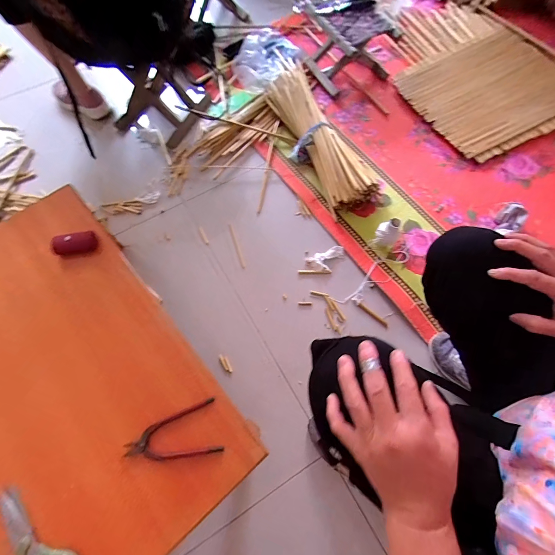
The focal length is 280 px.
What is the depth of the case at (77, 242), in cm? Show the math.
Edge pixels: (50, 247), (98, 240)
Actual span ≈ 9.8 cm
Apparent span = sqrt((98 - 50)^2 + (247 - 240)^2) = 49 px
Depth = focal length * actual span / apparent span = 280 * 9.8 / 49 = 56.0 cm
